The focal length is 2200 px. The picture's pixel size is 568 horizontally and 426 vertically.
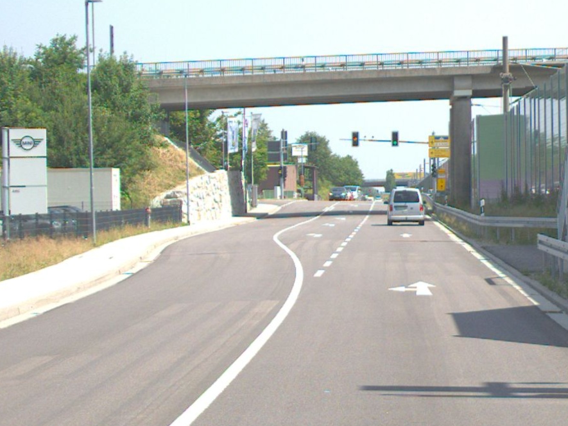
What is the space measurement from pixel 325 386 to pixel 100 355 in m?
4.80

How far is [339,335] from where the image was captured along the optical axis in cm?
2595

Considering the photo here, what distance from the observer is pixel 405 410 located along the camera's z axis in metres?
17.0

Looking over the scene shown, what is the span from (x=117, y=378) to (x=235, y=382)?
66.5 inches

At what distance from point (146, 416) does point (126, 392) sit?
2065mm

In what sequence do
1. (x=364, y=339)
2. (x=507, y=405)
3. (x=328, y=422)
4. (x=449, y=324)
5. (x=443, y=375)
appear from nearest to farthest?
(x=328, y=422) → (x=507, y=405) → (x=443, y=375) → (x=364, y=339) → (x=449, y=324)

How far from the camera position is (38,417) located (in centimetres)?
1694

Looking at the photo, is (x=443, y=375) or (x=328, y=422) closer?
(x=328, y=422)

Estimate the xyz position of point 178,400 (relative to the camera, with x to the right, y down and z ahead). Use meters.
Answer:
(-0.86, 1.51, 17.87)

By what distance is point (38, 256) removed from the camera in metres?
48.3

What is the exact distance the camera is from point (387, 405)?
17.3 meters

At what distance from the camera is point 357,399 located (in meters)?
18.0

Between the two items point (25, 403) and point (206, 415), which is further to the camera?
point (25, 403)

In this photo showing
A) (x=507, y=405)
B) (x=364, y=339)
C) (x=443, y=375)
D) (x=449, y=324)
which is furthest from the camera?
(x=449, y=324)

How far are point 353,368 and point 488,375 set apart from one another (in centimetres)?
146

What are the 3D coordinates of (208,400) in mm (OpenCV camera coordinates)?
(-614, 1511, 17874)

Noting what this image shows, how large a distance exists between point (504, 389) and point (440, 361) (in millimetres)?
3290

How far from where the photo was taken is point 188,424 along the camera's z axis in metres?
16.1

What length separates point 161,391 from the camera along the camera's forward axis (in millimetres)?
18653

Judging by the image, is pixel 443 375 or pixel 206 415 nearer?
pixel 206 415

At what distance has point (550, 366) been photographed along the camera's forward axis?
2135 centimetres

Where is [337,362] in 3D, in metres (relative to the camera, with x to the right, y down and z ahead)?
(0.54, 1.48, 21.93)

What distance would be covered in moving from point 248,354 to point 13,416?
19.4ft
